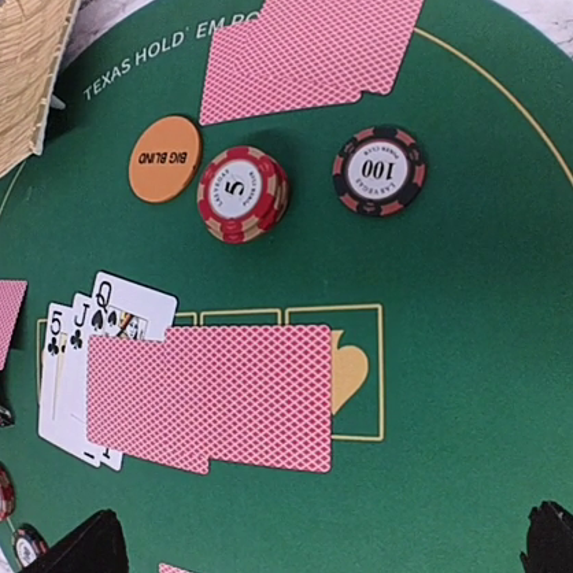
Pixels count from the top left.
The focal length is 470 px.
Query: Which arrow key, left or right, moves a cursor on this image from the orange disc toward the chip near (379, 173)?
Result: right
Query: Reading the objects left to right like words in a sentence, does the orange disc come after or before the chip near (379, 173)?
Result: before
